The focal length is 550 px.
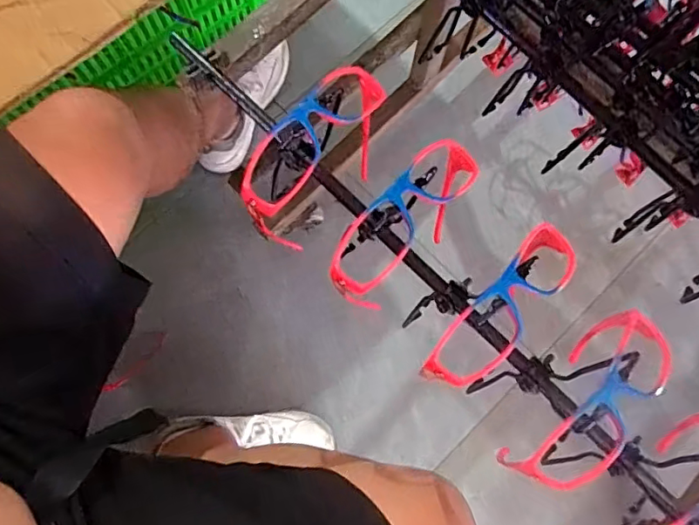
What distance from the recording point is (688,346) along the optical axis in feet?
2.814

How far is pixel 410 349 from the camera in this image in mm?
807

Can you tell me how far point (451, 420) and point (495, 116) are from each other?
49.4 centimetres

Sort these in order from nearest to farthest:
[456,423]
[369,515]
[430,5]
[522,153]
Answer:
[369,515], [430,5], [456,423], [522,153]

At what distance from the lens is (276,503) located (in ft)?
1.394

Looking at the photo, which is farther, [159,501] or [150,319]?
[150,319]

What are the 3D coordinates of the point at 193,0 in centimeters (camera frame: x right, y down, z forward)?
(-22.6, -37.9, 79.2)

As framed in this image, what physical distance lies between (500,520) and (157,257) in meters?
0.636

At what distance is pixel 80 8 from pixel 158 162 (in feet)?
0.590

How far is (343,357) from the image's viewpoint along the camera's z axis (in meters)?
0.823

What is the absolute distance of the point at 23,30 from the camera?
45.4 cm

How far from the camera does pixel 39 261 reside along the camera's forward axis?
443 mm

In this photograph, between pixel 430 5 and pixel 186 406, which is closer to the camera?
pixel 430 5

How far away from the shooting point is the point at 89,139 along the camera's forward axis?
448 mm

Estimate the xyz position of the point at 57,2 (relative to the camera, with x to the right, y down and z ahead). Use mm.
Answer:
(-244, -217, 458)

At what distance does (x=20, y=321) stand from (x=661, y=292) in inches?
33.82

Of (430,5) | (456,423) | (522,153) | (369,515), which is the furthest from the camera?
(522,153)

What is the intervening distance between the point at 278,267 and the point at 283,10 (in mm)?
449

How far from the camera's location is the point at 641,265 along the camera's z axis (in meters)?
0.861

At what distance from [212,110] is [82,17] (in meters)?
0.311

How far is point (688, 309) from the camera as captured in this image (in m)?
0.850

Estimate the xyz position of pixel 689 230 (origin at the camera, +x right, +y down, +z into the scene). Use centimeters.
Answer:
(52.1, -4.9, 83.9)
